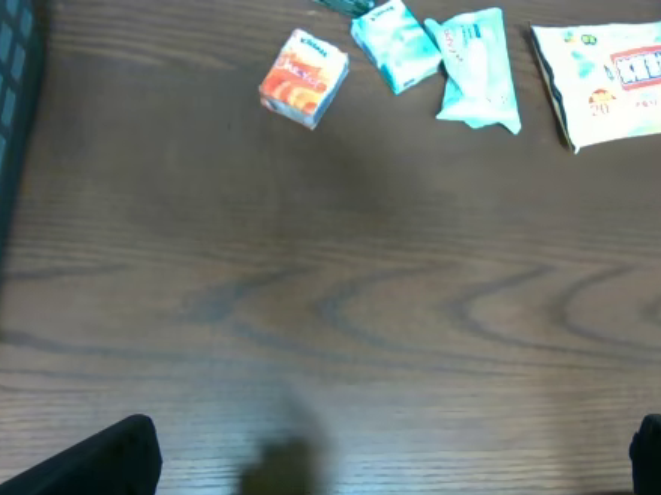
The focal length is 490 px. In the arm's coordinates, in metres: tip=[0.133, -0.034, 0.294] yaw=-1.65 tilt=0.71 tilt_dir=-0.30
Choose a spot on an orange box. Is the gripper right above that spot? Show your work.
Orange box: pixel (307, 72)
Spot straight below the gripper: (314, 402)
Offset right in the picture ≈ -0.021 m
Offset up in the picture ≈ 0.272 m
Picture right, in the arm's axes = (cos(yaw), sin(yaw)) = (cos(-1.65), sin(-1.65)) = (-0.079, -0.997)
Picture up, in the arm's axes = (-sin(yaw), cos(yaw)) = (0.997, -0.079)
Move = offset right × picture right + offset up × picture up = -0.021 × (-0.079, -0.997) + 0.272 × (0.997, -0.079) = (0.273, -0.001) m
Goal = tip + move = (0.133, -0.034) + (0.273, -0.001) = (0.406, -0.035) m
Distance to move = √(0.273² + (-0.001)²) = 0.273 m
Lined up (within 0.02 m)? 0.273 ≥ 0.02, so no
